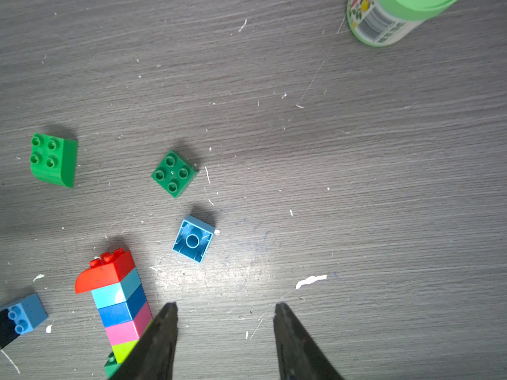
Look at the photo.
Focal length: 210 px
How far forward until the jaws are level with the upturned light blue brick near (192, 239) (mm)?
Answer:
106
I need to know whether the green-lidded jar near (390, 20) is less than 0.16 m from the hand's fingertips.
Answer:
no
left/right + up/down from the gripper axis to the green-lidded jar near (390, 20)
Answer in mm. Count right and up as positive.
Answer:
(120, 125)
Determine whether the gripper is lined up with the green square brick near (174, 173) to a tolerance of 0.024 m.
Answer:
no
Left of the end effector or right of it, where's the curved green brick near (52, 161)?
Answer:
left
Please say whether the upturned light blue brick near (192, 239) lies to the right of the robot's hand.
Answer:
no
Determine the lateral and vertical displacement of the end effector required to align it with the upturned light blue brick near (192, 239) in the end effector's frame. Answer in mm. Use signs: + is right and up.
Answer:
(-39, -46)
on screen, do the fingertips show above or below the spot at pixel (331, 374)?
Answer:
above
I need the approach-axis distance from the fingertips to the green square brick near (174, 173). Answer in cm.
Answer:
12.6
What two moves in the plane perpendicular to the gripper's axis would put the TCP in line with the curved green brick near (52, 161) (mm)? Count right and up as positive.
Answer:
(-173, 21)
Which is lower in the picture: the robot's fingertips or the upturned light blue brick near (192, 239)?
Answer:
the robot's fingertips
